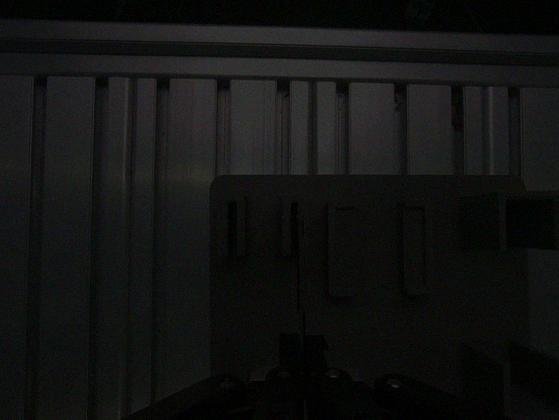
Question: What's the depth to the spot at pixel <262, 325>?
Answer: Approximately 21.8 cm

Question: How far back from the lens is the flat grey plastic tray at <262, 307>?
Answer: Approximately 21.9 cm

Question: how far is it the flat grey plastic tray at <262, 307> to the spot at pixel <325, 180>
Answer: Approximately 9.0 cm

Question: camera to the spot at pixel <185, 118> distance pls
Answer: Approximately 22.9 cm

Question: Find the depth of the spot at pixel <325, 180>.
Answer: Approximately 22.2 cm

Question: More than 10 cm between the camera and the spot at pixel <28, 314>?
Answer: Yes

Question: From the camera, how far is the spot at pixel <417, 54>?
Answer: Approximately 23.5 cm

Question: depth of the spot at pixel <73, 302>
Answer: Approximately 22.1 cm

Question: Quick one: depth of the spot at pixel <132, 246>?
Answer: Approximately 22.4 cm

